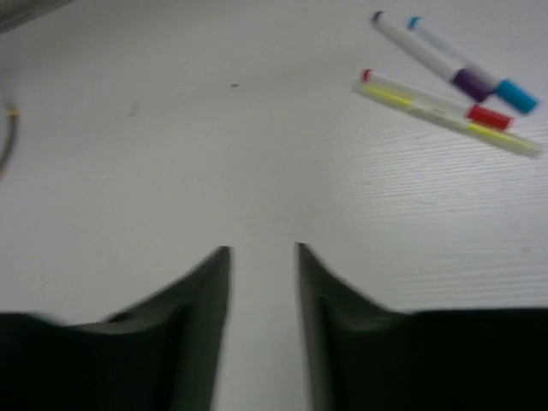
the yellow pen lateral position vs fingertips (cm) = right: 13.7
the yellow pen camera distance (cm) = 26.9
